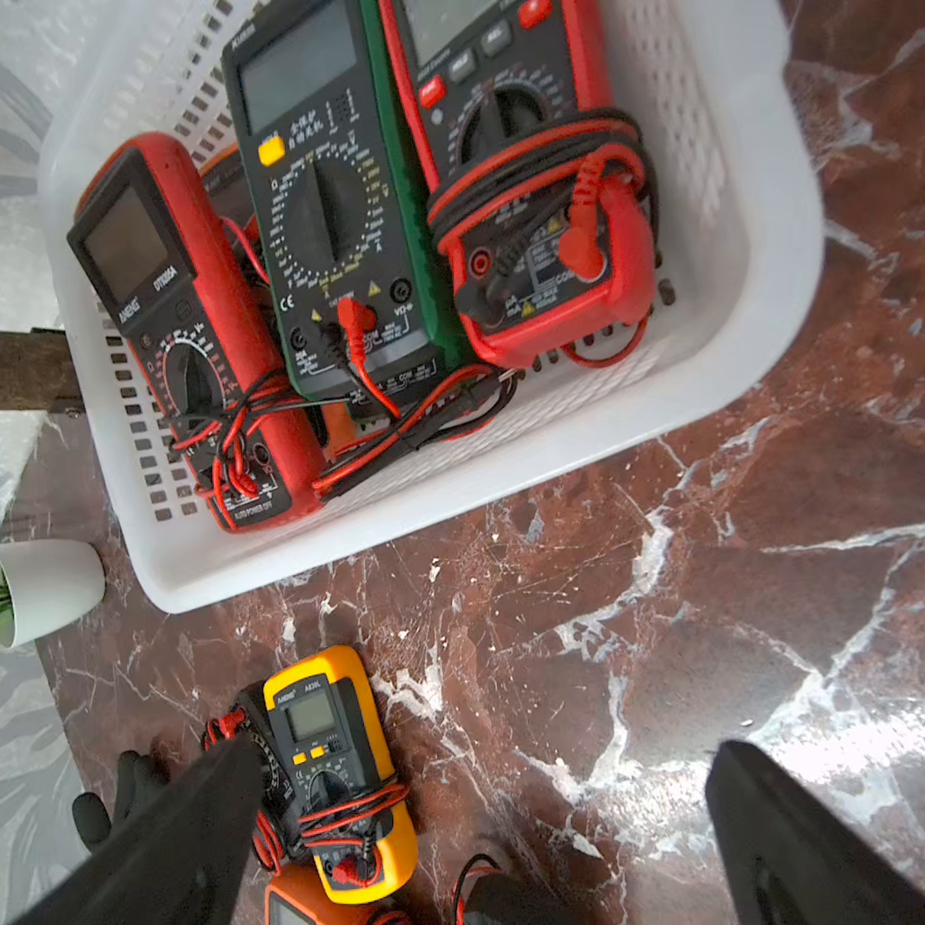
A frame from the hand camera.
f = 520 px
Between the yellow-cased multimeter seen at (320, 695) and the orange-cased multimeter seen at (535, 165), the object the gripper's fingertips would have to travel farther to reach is the yellow-cased multimeter.
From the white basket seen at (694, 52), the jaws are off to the left as seen in the photo.
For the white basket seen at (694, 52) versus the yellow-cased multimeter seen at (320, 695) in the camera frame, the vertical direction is up.
